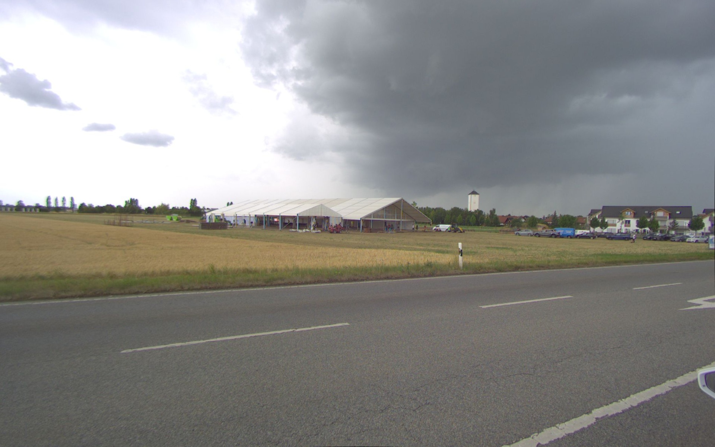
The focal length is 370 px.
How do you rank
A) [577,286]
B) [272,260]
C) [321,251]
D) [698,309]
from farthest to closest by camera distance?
1. [321,251]
2. [272,260]
3. [577,286]
4. [698,309]

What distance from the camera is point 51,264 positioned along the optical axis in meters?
11.0

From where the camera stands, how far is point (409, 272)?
11683 millimetres

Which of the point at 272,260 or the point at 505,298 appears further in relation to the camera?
the point at 272,260

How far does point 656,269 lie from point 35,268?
70.4ft

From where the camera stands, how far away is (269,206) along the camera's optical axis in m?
76.3

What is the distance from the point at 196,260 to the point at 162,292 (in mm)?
5344

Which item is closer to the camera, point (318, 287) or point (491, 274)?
point (318, 287)

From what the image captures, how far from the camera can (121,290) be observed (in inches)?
309

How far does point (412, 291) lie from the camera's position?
8490 mm

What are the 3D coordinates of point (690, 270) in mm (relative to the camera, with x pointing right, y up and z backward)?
(12946, -1677, -14356)

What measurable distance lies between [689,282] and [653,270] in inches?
136

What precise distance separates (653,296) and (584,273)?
4.35 m

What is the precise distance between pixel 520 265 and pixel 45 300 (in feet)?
47.5

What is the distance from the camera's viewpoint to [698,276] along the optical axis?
40.2 ft

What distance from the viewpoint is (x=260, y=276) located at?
9.66 metres

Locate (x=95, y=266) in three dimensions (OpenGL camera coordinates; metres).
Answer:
(-7.89, -1.16, -10.93)

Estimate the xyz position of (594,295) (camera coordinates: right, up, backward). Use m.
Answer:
(5.34, -1.53, -8.38)

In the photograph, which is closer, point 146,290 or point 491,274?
point 146,290

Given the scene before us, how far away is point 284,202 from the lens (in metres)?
77.3

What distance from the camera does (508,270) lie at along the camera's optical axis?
13060 millimetres

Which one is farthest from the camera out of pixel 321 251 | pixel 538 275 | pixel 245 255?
pixel 321 251

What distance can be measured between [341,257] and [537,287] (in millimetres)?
9634
